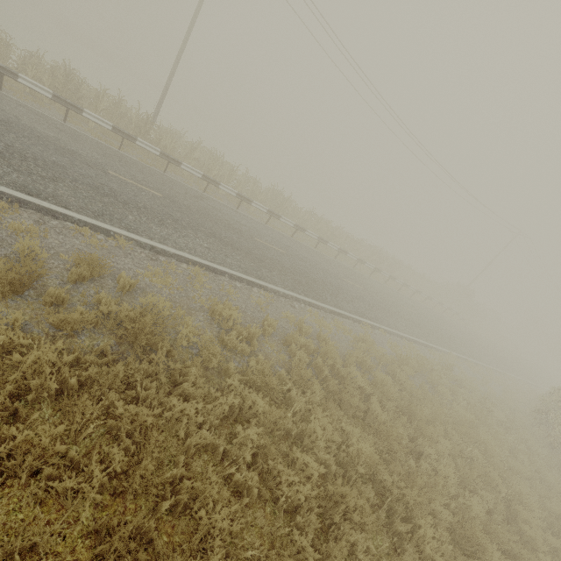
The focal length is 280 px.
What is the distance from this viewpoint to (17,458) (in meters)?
2.86

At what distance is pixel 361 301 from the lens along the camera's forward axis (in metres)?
14.2

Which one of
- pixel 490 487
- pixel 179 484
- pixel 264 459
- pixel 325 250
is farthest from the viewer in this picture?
pixel 325 250

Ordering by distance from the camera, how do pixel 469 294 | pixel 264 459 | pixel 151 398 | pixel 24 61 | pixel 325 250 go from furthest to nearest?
1. pixel 469 294
2. pixel 325 250
3. pixel 24 61
4. pixel 264 459
5. pixel 151 398

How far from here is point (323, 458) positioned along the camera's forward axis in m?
5.12

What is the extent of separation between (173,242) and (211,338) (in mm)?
3577

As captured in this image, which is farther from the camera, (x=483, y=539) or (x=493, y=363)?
(x=493, y=363)

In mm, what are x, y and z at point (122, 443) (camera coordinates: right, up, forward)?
(-1971, -2036, 3494)

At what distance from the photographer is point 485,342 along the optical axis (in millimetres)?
27531

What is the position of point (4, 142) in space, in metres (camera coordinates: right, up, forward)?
(-7.07, 3.54, 7.20)

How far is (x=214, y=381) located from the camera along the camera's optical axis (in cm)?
533

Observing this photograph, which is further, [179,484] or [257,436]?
[257,436]

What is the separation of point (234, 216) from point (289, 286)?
519cm

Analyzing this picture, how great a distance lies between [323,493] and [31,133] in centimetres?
1193

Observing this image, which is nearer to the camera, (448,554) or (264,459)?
(264,459)

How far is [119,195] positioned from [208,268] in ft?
11.6

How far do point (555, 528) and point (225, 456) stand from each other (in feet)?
31.0

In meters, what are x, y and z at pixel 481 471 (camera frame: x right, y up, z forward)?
(5.31, -5.03, 7.40)
